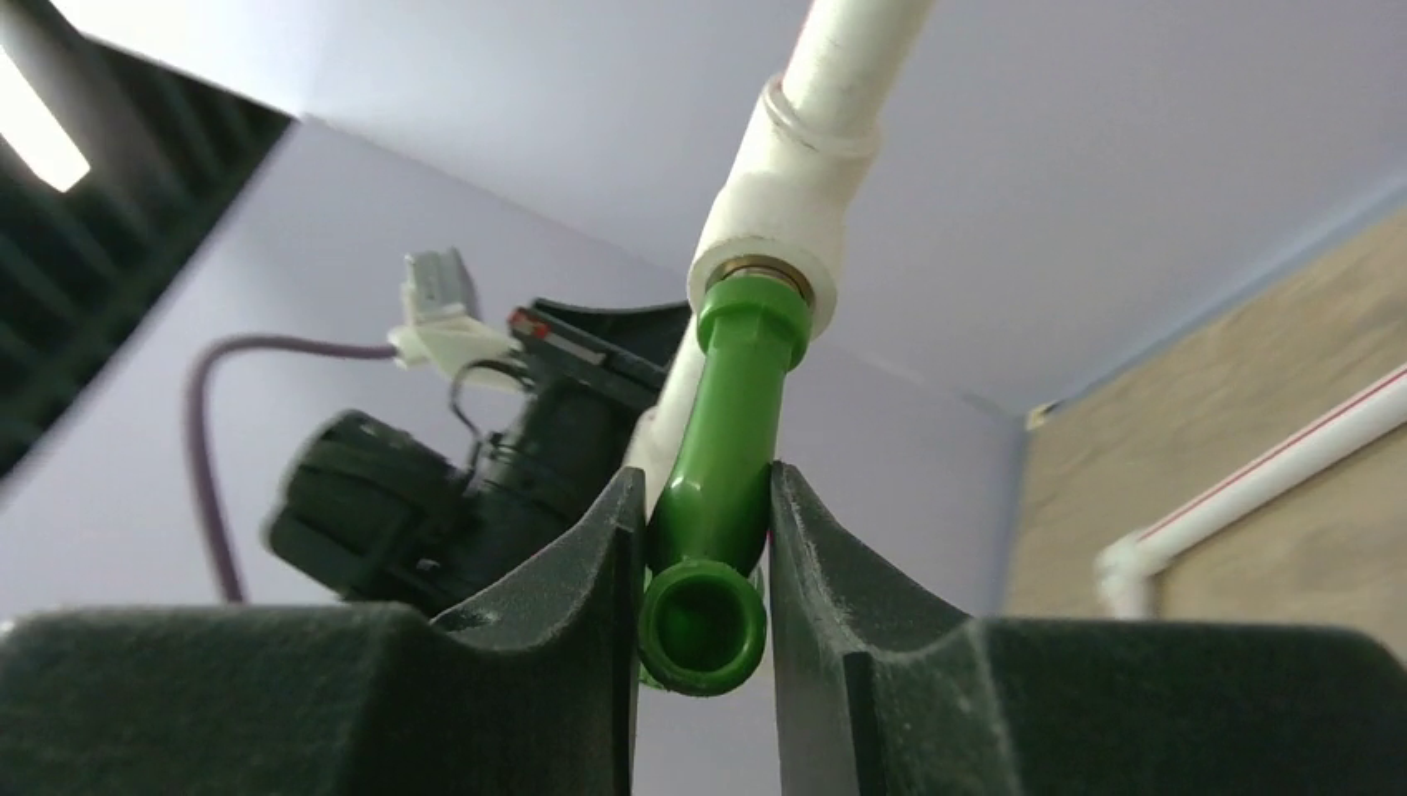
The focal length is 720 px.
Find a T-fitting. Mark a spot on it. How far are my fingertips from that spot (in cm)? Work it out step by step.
Where the fingertips would meet: pixel (709, 483), depth ≈ 15.0 cm
T-fitting: pixel (793, 199), depth ≈ 16.8 cm
Ahead = object depth − fingertip depth = 16.8 − 15.0 = 1.8 cm
Right of the fingertips ≈ 2.0 cm
Down from the fingertips ≈ -6.4 cm
Distance = √(ahead² + right² + down²) = √(1.8² + 2.0² + (-6.4)²) = 6.9 cm
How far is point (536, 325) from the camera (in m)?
0.328
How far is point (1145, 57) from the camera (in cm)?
46.9
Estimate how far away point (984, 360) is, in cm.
79.8
